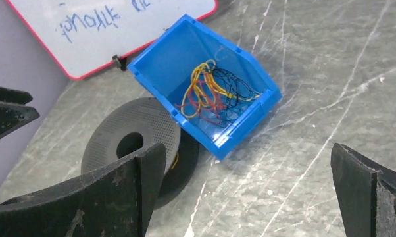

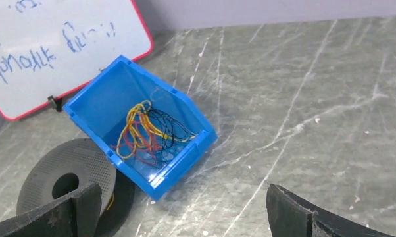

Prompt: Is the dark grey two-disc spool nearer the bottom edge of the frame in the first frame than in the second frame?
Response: no

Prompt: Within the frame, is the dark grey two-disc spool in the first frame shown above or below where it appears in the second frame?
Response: above

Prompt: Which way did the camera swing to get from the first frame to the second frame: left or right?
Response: right

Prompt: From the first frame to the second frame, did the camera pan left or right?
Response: right

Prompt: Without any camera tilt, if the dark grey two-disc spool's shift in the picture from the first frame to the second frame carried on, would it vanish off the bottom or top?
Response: bottom

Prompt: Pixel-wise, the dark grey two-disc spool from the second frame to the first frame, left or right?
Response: right

